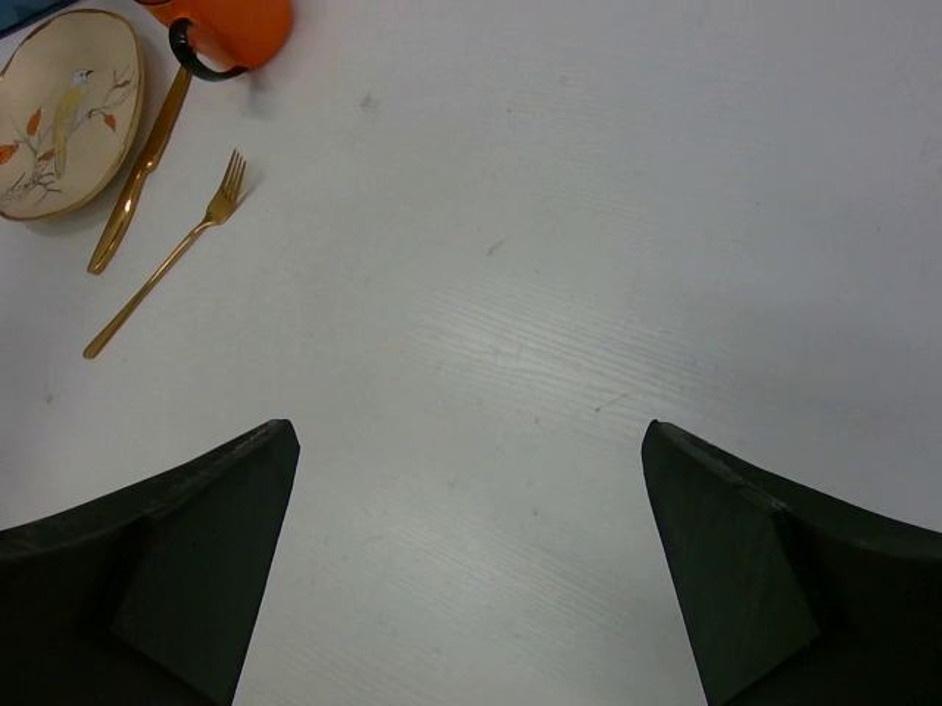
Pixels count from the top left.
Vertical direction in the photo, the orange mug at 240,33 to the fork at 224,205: down.
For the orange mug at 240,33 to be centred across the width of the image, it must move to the right.
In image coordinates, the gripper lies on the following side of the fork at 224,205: right.
